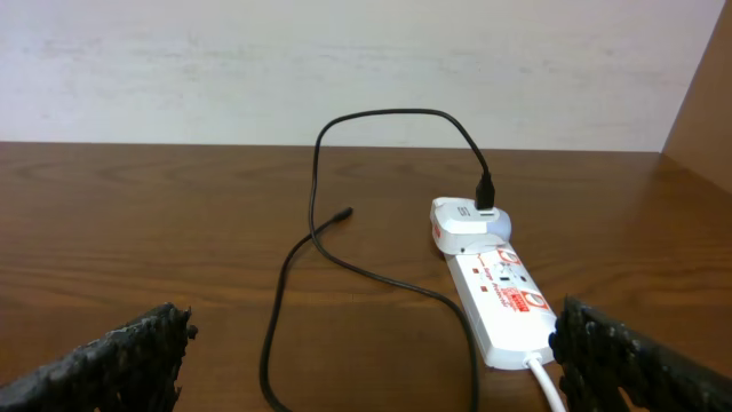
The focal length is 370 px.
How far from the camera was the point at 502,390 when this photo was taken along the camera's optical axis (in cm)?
25.8

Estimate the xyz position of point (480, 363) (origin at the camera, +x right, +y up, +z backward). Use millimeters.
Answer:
(88, -119, -276)

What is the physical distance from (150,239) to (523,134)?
0.560 meters

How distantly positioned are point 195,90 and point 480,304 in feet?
1.648

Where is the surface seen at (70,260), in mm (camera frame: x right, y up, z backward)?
(-290, -56, -364)

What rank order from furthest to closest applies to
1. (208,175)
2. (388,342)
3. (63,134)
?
(63,134) > (208,175) > (388,342)

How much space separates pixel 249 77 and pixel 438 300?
1.386 feet

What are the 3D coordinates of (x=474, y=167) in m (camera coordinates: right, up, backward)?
(0.166, 0.054, -0.554)

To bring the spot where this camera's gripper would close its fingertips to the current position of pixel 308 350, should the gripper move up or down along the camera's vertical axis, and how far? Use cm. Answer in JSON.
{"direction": "down", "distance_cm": 7.7}

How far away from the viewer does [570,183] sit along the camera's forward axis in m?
0.520

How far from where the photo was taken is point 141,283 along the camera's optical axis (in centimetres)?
33.9

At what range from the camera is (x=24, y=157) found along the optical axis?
55.3 centimetres

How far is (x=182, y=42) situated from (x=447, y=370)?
535mm

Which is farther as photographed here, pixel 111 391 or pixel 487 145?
pixel 487 145

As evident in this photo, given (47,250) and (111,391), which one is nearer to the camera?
(111,391)

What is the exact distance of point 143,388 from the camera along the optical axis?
7.8cm

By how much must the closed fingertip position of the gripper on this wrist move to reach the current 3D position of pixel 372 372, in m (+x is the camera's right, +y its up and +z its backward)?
(0.007, -0.087, -0.174)

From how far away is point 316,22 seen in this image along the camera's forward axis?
1.688ft

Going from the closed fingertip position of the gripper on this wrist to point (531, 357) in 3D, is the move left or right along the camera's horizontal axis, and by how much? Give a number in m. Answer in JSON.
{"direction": "right", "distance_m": 0.121}

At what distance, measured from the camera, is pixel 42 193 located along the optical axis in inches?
18.37

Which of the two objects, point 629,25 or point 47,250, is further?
point 629,25

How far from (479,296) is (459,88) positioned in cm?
37.4

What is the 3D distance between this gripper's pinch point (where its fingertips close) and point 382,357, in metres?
0.202

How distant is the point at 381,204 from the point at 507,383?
0.818 feet

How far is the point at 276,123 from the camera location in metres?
0.586

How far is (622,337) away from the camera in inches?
2.86

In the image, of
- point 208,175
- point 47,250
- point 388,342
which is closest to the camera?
point 388,342
